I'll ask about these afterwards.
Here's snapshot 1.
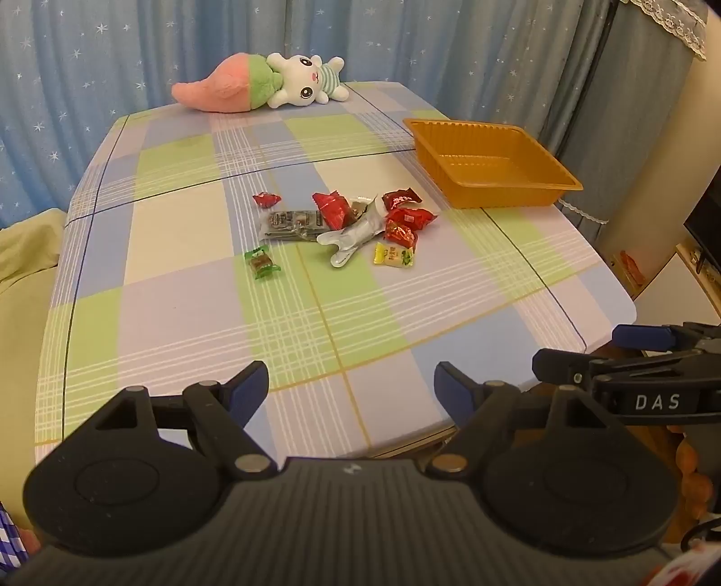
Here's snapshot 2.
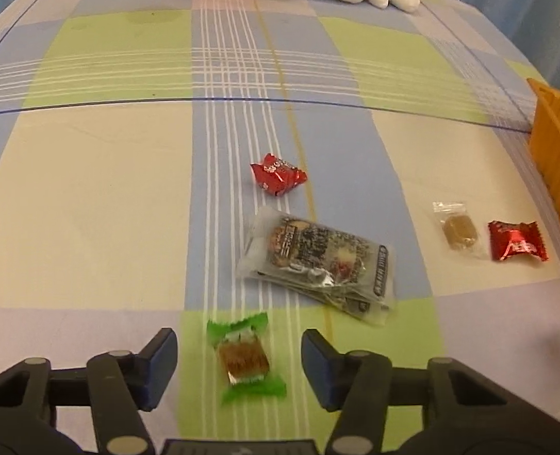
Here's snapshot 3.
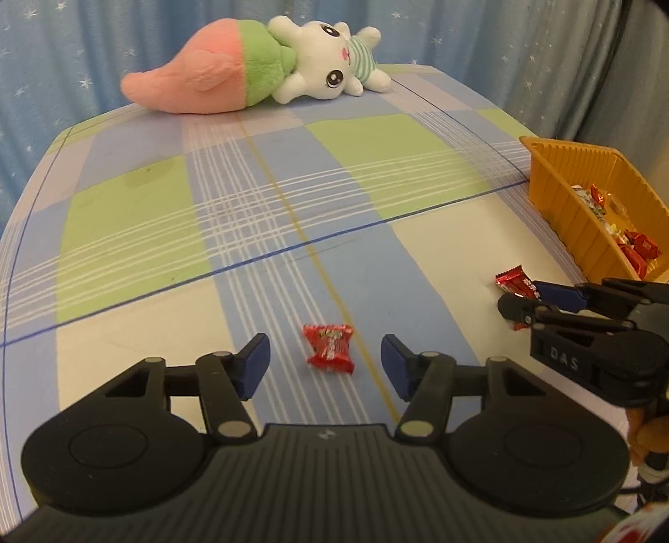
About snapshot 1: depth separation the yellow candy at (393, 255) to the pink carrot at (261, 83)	18.6 centimeters
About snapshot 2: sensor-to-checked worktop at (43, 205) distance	21.2 centimeters
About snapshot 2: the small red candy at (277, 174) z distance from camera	23.7 centimeters
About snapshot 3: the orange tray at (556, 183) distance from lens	23.6 centimeters
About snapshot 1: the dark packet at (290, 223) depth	39.3 centimeters
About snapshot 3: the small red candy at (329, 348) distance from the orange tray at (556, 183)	26.2 centimeters
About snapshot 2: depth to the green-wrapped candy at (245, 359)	17.0 centimeters
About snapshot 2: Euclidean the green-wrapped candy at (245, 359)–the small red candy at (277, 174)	11.6 centimeters
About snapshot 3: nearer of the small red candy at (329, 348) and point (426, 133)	the small red candy at (329, 348)
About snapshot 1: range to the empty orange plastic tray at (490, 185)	41.8 centimeters
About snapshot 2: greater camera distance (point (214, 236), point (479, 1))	point (479, 1)
